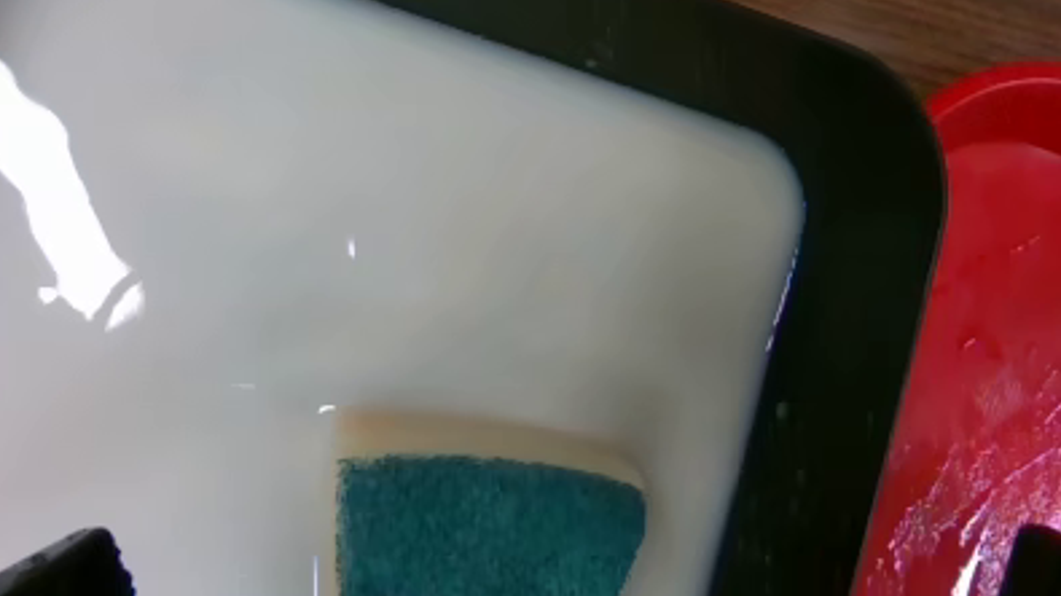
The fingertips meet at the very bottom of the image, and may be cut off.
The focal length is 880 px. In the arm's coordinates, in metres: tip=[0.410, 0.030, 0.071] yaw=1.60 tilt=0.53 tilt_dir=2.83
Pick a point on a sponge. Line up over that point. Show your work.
Sponge: at (487, 508)
Where the gripper would land: (504, 484)
Error right in the picture ≈ -0.002 m
Error up in the picture ≈ -0.004 m
Picture right, in the arm's axes = (cos(yaw), sin(yaw)) = (cos(1.60), sin(1.60)) = (-0.029, 1.000)
Picture up, in the arm's axes = (-sin(yaw), cos(yaw)) = (-1.000, -0.029)
Move = error right · picture right + error up · picture up = -0.002 · (-0.029, 1.000) + (-0.004) · (-1.000, -0.029) = (0.004, -0.002) m
Target = tip + move = (0.410, 0.030) + (0.004, -0.002) = (0.414, 0.028) m
Length of the move = √(0.004² + (-0.002)²) = 0.004 m
Lined up already (within 0.02 m)? 0.004 < 0.02, so yes
